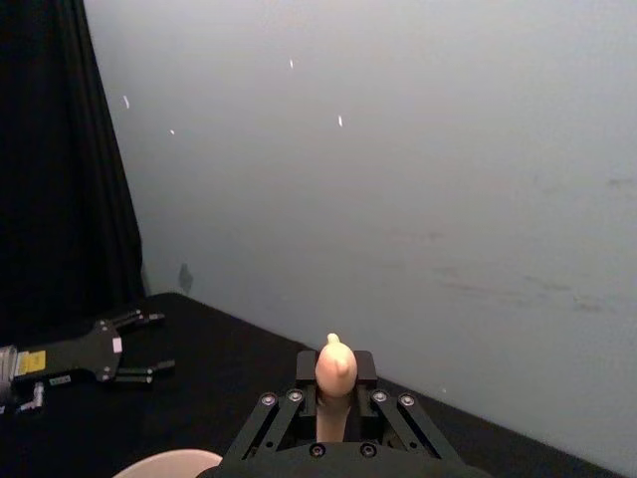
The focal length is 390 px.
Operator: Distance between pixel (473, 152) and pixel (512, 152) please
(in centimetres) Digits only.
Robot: 3.8
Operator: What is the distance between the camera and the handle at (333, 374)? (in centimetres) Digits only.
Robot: 14.2
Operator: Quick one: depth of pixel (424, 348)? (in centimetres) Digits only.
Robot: 51.4
